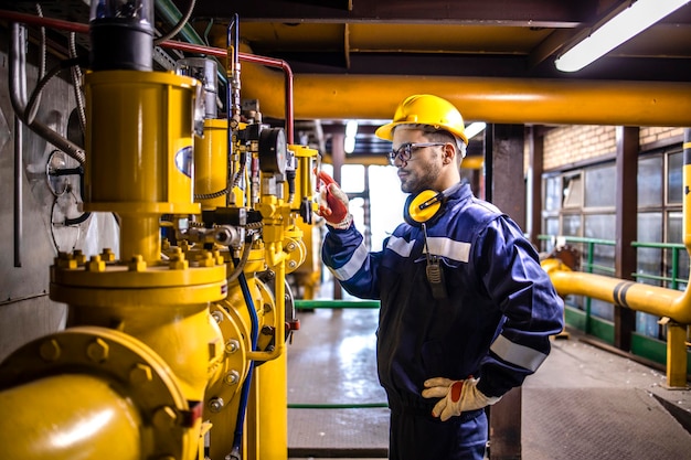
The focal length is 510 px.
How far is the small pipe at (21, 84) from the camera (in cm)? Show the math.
Endpoints: (13, 22), (80, 163)
Real size ≈ 41.2 cm
Size in pixels = √((80 - 13)² + (163 - 22)²) = 156 px
Distance = focal length · real size / size in pixels = 510 · 41.2 / 156 = 134.7 cm
